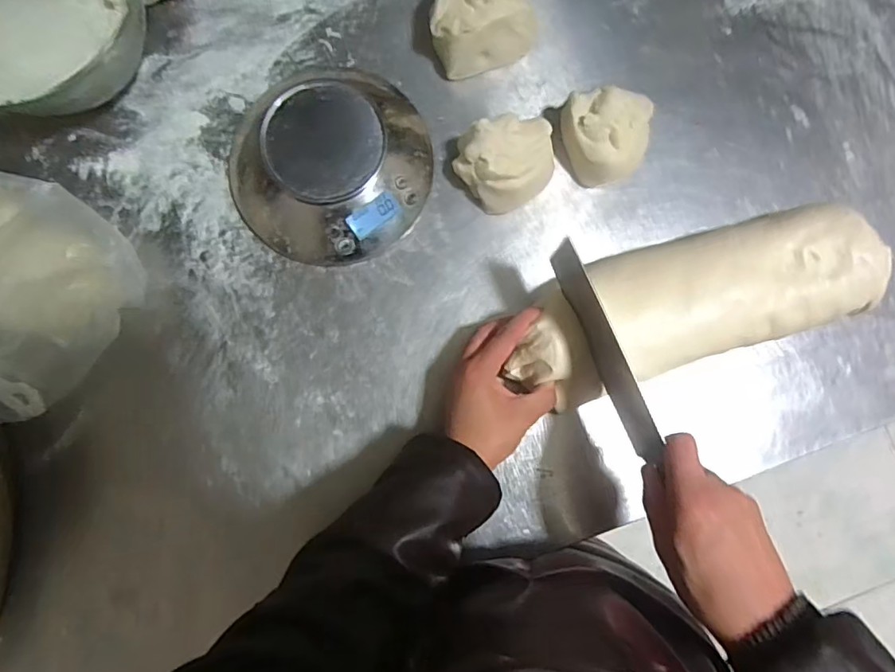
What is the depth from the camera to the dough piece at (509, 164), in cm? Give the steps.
Edge pixels: (451, 164), (554, 164)
Real size across the view ≈ 9.7 cm
Size in the image = 554 - 451 = 103 px
Focal length ≈ 530 px
Depth = focal length × real size / size in the image = 530 × 9.7 / 103 = 49.9 cm
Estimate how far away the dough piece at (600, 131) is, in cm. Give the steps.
Edge pixels: (605, 85), (605, 185)
Real size across the view ≈ 9.4 cm
Size in the image = 185 - 85 = 100 px
Depth = focal length × real size / size in the image = 530 × 9.4 / 100 = 49.8 cm
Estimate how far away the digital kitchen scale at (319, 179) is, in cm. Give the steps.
Edge pixels: (228, 166), (434, 166)
Real size across the view ≈ 19.3 cm
Size in the image = 434 - 228 = 206 px
Depth = focal length × real size / size in the image = 530 × 19.3 / 206 = 49.7 cm
